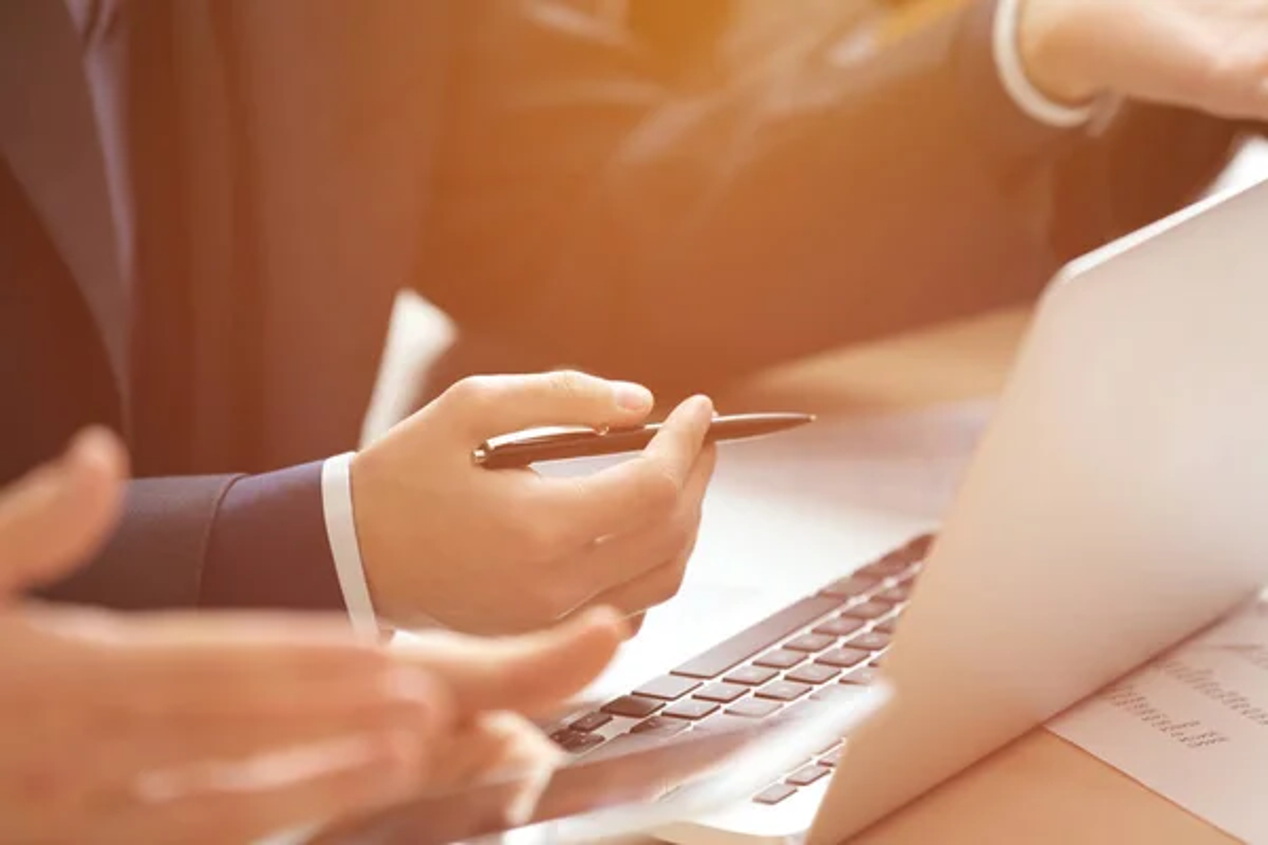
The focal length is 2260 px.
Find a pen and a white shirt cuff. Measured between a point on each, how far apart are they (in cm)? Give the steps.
Pen: pixel (618, 440), depth ≈ 92.9 cm
White shirt cuff: pixel (347, 543), depth ≈ 92.4 cm
Gap across the image ≈ 11.8 cm
Depth gap = 92.9 - 92.4 = 0.5 cm
Total distance = √(gap across the image² + depth gap²) = √(11.8² + 0.5²) = 11.8 cm
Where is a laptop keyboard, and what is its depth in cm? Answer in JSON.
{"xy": [770, 670], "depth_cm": 92.0}
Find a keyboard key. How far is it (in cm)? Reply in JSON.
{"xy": [757, 636], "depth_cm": 95.2}
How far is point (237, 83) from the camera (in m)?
1.181
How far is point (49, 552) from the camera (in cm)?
62.4
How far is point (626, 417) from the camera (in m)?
0.923
